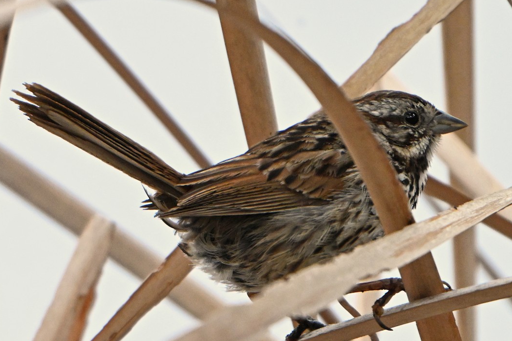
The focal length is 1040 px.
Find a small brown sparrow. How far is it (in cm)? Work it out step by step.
Pixel: (266, 188)
Edge pixels: (22, 111), (420, 191)
Size in pixels = √((420 − 22)² + (191 − 111)²) = 406 px
Real size ≈ 12.6 cm
Depth = focal length × real size ÷ size in pixels = 1040 × 12.6 ÷ 406 = 32.3 cm
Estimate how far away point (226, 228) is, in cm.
32.3
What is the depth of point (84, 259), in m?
0.340
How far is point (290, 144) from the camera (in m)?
0.334
